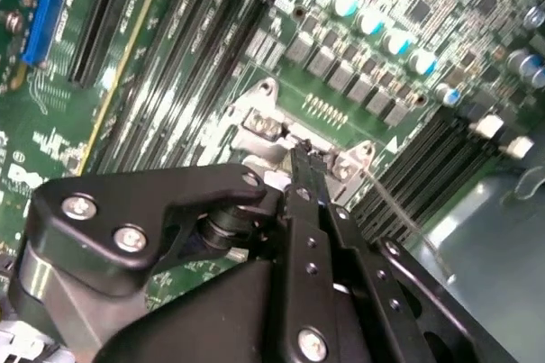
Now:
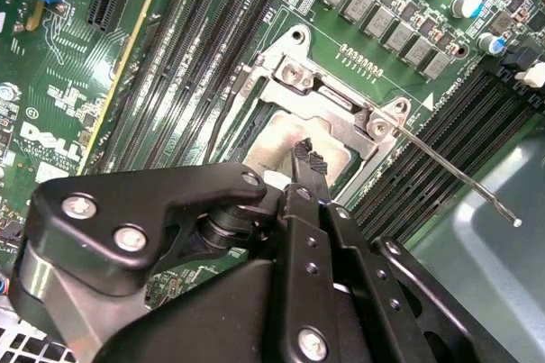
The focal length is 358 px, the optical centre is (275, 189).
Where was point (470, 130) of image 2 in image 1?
[432, 170]
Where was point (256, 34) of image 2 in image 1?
[226, 87]
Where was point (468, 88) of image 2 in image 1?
[428, 134]
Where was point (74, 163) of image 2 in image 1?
hidden
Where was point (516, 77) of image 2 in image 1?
[470, 126]
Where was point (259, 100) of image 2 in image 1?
[230, 146]
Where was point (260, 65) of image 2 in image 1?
[230, 114]
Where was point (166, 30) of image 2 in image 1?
[141, 84]
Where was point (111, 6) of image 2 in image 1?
[88, 67]
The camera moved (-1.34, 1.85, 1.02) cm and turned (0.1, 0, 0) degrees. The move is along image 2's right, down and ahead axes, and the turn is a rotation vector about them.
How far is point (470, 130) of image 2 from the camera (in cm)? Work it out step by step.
Match in image 1: (432, 170)
Lens distortion: small
Corrected for the turn = (432, 170) rotated by (-0.1, 0, 0) degrees = (432, 171)
Disparity in y = 171 - 130 = 41 px
Pixels from centre = 171 - 189 = -18 px
Depth = (focal length * move down - pixels from centre * move ahead) / disparity = (358 * 1.85 - (-18) * 1.02) / 41 = (662.3 - (-18.36)) / 41 = 680.66 / 41 = 16.6 cm
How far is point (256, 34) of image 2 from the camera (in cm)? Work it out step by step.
Match in image 1: (226, 87)
Lens distortion: small
Corrected for the turn = (226, 87) rotated by (-0.1, 0, 0) degrees = (226, 88)
Disparity in y = 88 - 34 = 54 px
Pixels from centre = 88 - 189 = -101 px
Depth = (focal length * move down - pixels from centre * move ahead) / disparity = (358 * 1.85 - (-101) * 1.02) / 54 = (662.3 - (-103.02)) / 54 = 765.32 / 54 = 14.2 cm
